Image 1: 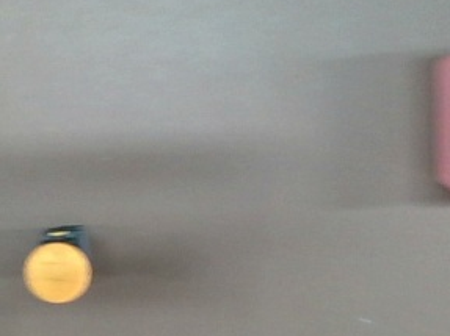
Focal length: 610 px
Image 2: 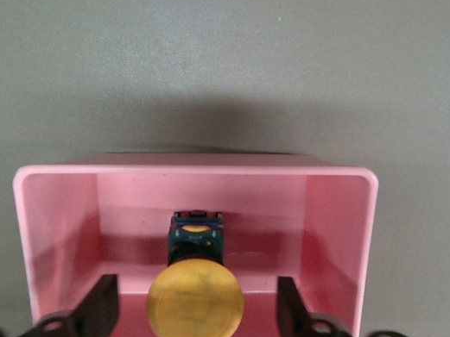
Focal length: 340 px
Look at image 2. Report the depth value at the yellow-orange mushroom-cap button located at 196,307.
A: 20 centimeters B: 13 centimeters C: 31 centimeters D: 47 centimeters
B
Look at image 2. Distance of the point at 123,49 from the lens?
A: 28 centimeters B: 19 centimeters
B
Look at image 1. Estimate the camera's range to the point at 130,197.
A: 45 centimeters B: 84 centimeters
A
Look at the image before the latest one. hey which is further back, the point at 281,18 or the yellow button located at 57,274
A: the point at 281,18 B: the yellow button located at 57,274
A
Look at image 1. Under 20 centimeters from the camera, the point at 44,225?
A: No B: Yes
A
